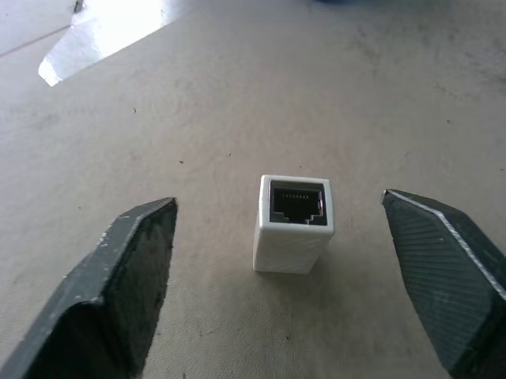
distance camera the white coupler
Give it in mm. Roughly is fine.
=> 83 millimetres
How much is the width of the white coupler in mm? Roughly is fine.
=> 20 millimetres
